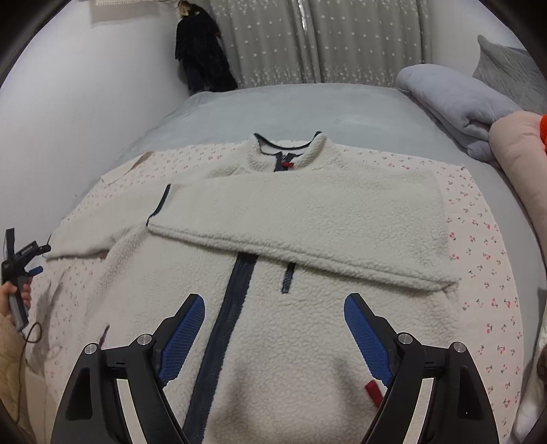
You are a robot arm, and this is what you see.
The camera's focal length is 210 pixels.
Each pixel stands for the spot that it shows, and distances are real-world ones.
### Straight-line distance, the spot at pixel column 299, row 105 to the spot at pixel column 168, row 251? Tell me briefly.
Around 690 millimeters, point to point.

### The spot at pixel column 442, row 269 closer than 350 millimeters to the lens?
yes

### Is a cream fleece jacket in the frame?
yes

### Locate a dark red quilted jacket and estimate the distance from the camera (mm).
The camera can't see the dark red quilted jacket from here.

